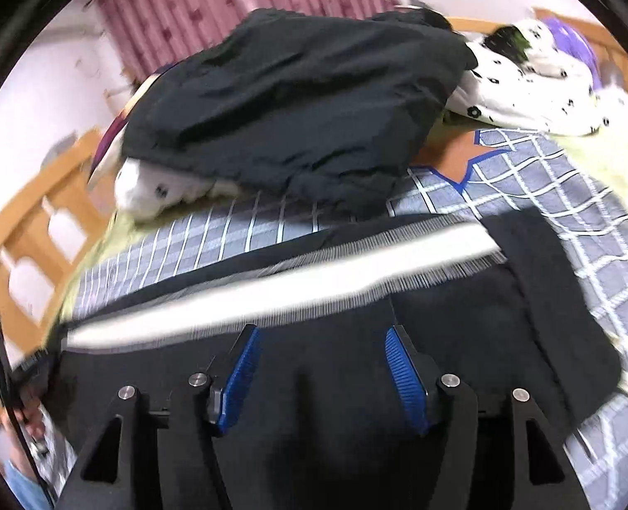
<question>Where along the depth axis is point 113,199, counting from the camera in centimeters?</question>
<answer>80.4</answer>
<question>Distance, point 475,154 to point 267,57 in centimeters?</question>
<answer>28.8</answer>
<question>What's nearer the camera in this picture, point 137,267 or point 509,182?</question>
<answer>point 509,182</answer>
